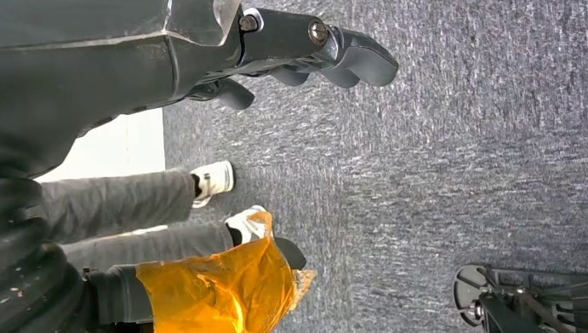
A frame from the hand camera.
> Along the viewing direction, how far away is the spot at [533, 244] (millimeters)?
~530 mm
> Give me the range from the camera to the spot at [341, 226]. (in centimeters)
~79.6 cm
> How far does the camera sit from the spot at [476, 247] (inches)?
~23.2 in
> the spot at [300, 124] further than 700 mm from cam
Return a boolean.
True
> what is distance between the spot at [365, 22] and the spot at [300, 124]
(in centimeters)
~26.8 cm
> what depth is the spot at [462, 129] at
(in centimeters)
~60.8 cm
